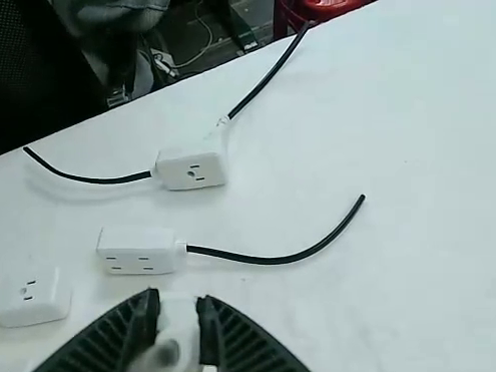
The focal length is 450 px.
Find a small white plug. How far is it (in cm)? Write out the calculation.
Position in the image: (127, 250)
Opposite edges: (96, 250), (185, 250)
Apparent span = 185 - 96 = 89 px
Actual span: about 5.5 cm
Depth = focal length * actual span / apparent span = 450 * 5.5 / 89 = 27.8 cm
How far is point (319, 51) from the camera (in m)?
0.352
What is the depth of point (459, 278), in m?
0.230
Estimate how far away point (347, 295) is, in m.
0.243
